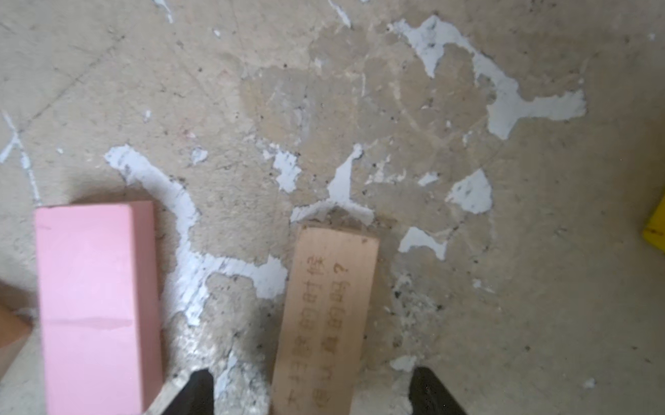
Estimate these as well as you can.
Comparing the thin plain plank at (x=324, y=315) and the spot at (x=584, y=287), the more distant object is the spot at (x=584, y=287).
The distance between the lens and the table at (x=299, y=27) is 0.111 m.
From where the picture was taken, the pink block at (x=99, y=310) is about 0.097 m away.
The image puts the spot at (x=396, y=241) at a depth of 0.118 m.
In camera coordinates, the spot at (x=500, y=292) has a depth of 0.123 m.
The spot at (x=506, y=294) has a depth from the camera of 0.123 m.
The spot at (x=217, y=95) lies at roughly 0.110 m from the camera.
The camera is separated from the spot at (x=310, y=103) by 0.113 m.
